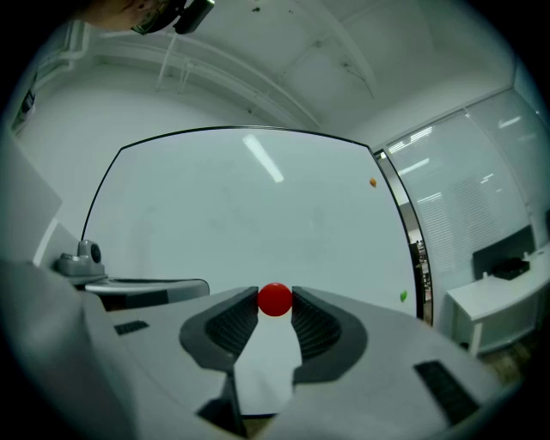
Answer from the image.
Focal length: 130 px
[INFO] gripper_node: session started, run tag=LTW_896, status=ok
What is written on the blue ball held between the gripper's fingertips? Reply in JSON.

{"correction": "The ball between the fingertips is red, not blue, and no writing can be seen on it."}

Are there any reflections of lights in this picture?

Yes, a bright streak of light reflects off the whiteboard, and more show on the glass at the right.

how far away is the point at [255, 262] from the point at [258, 189]
Use meters. Answer in JSON.

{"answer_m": 0.182}

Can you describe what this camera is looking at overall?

A gripper with dark ribbed fingers has a round object at its tips, facing a big whiteboard in a pale room. Pipes run along the wall and ceiling above, and there is a white desk with dark items on it off to the right. The wide lens makes the straight edges look curved.

which is deeper the point at [258, 189] or the point at [255, 262]
Answer in JSON.

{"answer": "point at [258, 189]"}

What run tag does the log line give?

LTW_896

I need to know which of the point at [314, 264] and the point near [275, 298] is farther from the camera. Answer in JSON.

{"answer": "point at [314, 264]"}

